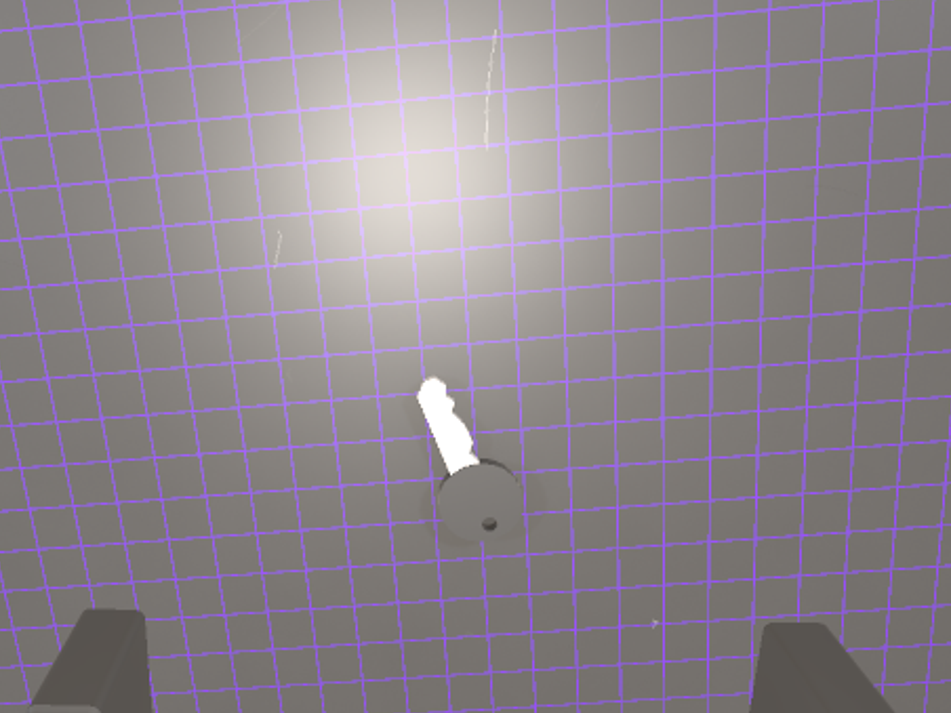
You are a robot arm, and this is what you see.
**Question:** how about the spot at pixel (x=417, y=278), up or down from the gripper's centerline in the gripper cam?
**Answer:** up

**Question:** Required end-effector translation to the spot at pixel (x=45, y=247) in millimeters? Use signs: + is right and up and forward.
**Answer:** -92, +43, +105

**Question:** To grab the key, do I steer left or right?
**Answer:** right

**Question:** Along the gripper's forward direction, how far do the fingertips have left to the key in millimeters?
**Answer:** 99

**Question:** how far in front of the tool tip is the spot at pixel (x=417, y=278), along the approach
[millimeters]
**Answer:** 104

